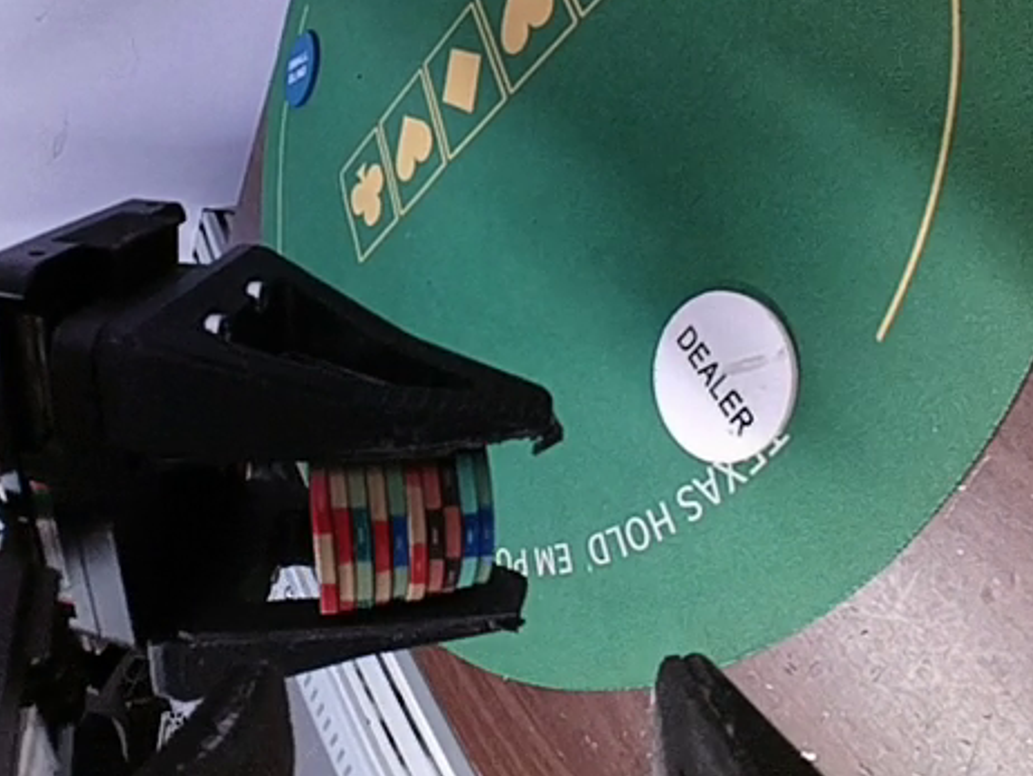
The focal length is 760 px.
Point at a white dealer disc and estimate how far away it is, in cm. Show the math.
Position in the image: (727, 374)
Opposite edges: (725, 291), (725, 461)
Apparent size = 461 - 291 = 170 px
Physical size ≈ 4.7 cm
Distance = focal length · physical size / apparent size = 760 · 4.7 / 170 = 21.0 cm
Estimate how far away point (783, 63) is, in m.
0.19
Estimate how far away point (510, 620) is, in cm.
15.2
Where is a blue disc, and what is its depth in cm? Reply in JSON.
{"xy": [300, 74], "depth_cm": 46.0}
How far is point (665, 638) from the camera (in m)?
0.21
